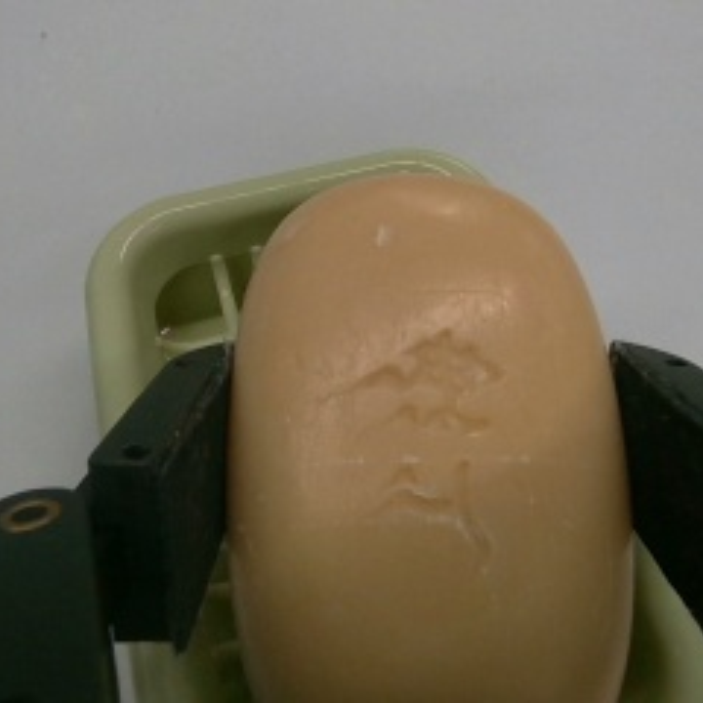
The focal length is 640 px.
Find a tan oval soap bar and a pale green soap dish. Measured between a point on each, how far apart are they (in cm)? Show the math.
Tan oval soap bar: at (429, 505), depth ≈ 7.4 cm
Pale green soap dish: at (174, 256), depth ≈ 13.1 cm
Gap in the image plane ≈ 5.9 cm
Depth gap = 13.1 - 7.4 = 5.7 cm
Straight-line distance = sqrt(gap in the image plane^2 + depth gap^2) = sqrt(5.9^2 + 5.7^2) = 8.2 cm
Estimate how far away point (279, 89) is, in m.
0.187
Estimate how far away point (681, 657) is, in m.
0.085
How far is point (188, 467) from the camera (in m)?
0.075
